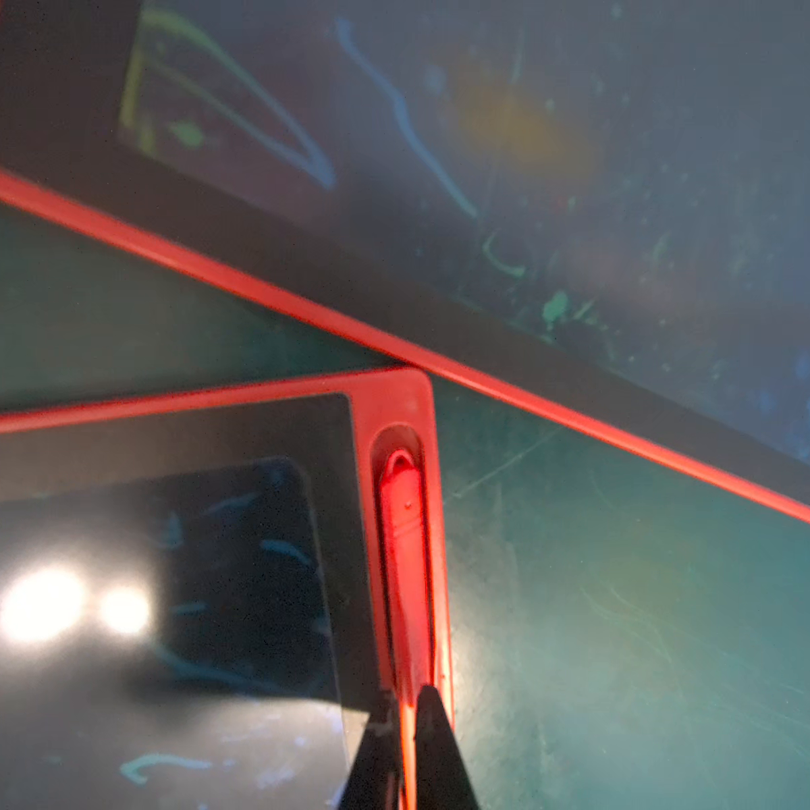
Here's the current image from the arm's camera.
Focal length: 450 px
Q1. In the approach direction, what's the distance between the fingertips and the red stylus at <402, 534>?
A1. 0.008 metres

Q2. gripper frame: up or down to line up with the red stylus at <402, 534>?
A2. Up

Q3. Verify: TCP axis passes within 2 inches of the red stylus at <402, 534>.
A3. Yep

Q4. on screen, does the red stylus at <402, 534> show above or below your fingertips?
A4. Above

